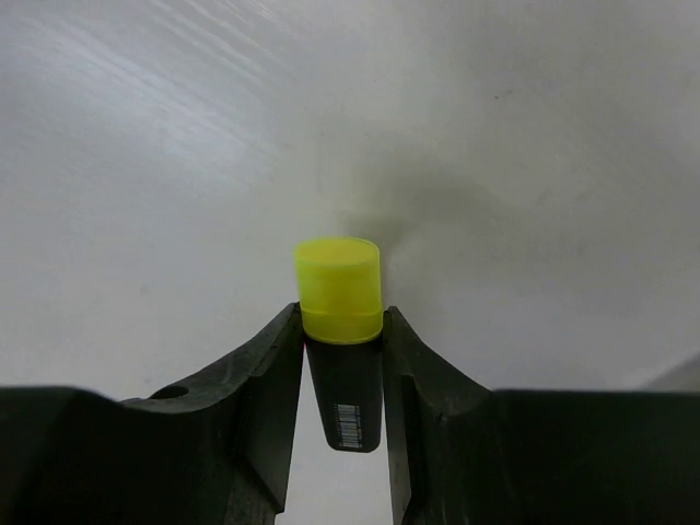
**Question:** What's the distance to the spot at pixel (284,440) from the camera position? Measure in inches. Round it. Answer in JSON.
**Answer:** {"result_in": 4}

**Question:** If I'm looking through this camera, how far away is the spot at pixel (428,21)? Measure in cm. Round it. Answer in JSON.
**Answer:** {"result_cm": 11}

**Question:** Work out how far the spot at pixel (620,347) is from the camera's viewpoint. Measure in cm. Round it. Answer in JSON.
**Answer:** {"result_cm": 18}

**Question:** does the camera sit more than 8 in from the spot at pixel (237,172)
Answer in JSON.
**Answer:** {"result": false}

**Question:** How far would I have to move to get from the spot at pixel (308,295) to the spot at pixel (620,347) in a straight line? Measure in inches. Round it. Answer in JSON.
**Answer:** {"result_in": 5}

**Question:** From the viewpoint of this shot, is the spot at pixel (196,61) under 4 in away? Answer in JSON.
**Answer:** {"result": false}

